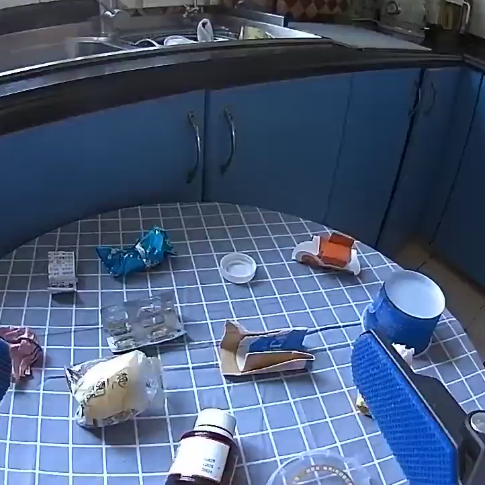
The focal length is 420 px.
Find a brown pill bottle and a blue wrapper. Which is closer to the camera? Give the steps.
Brown pill bottle: at (206, 457), depth ≈ 24.2 cm
Blue wrapper: at (120, 260), depth ≈ 43.7 cm
Depths: 24.2 < 43.7
Closer to the camera: brown pill bottle
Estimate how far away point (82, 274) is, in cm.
44.5
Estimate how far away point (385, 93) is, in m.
0.837
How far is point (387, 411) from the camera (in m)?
0.088
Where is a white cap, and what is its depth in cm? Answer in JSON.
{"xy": [217, 418], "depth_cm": 27.4}
